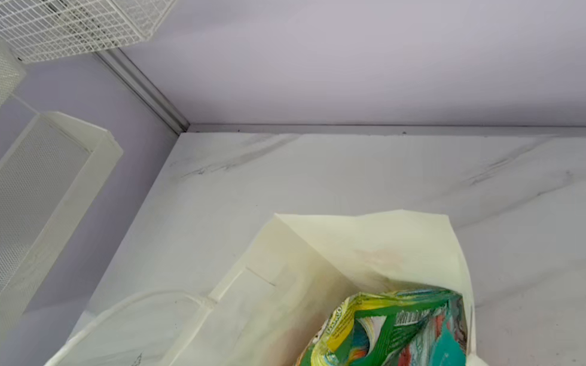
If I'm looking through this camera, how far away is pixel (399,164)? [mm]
approximately 572 mm
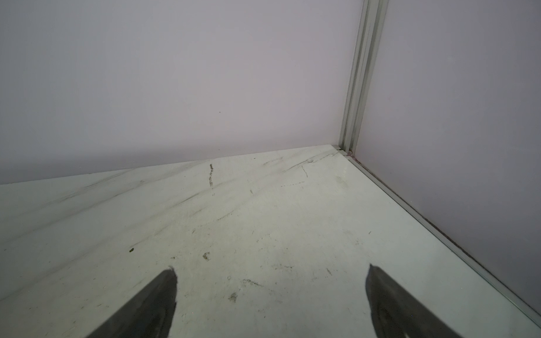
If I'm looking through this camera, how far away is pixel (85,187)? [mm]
approximately 329 mm
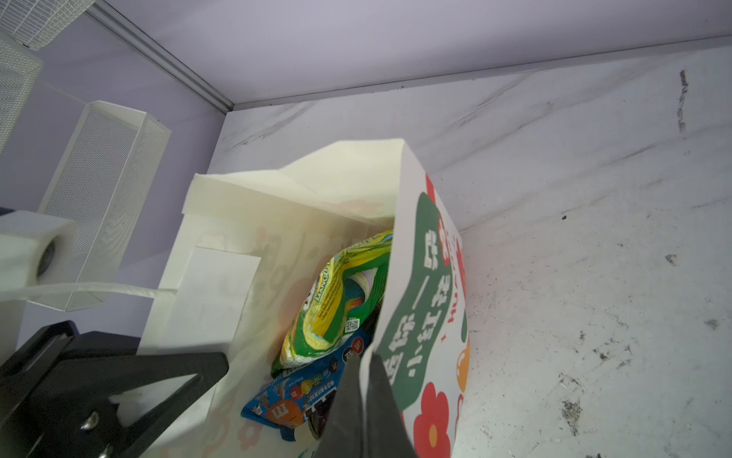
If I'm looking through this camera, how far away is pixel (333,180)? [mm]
approximately 144 mm
